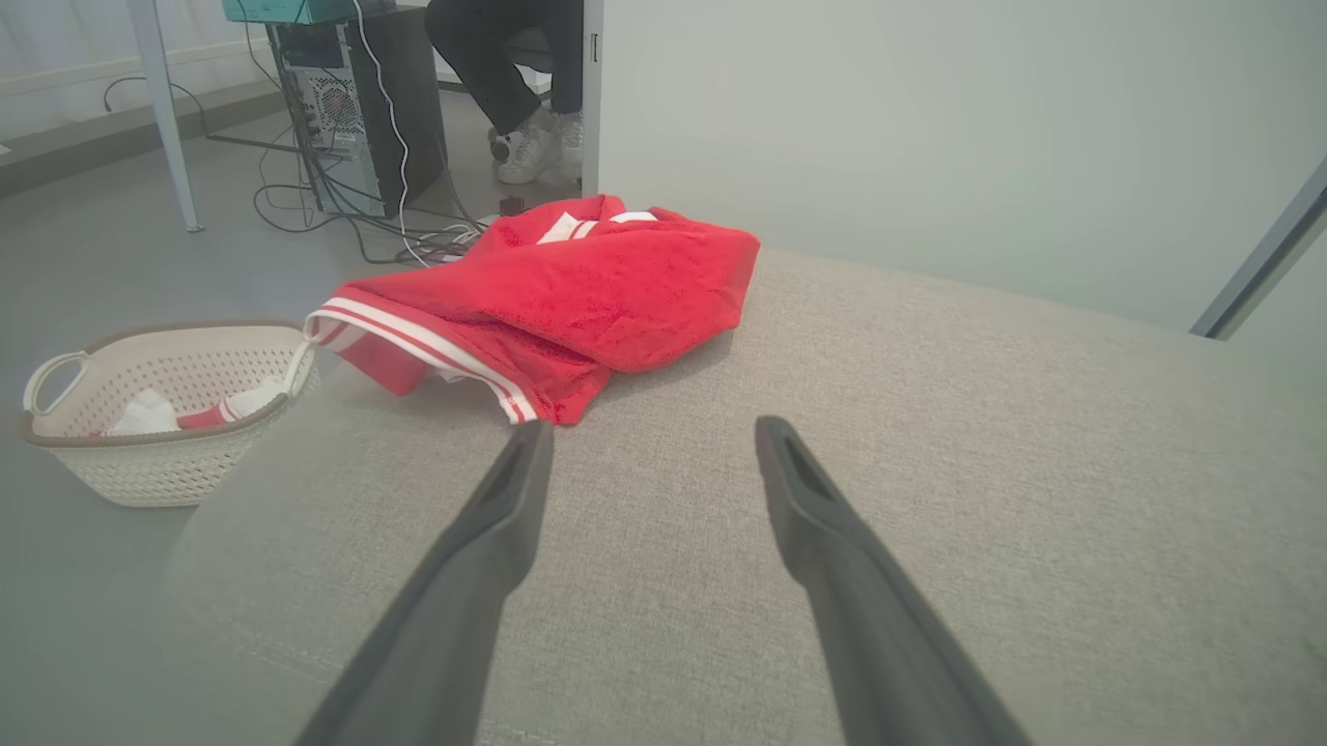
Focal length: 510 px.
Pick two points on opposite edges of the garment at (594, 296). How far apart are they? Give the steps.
Real size ≈ 24.3 cm
Edges: (382, 387), (745, 232)
Size in the image = √((745 − 382)² + (387 − 232)²) = 395 px
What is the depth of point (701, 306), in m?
0.312
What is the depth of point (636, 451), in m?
0.286
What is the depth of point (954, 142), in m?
0.691
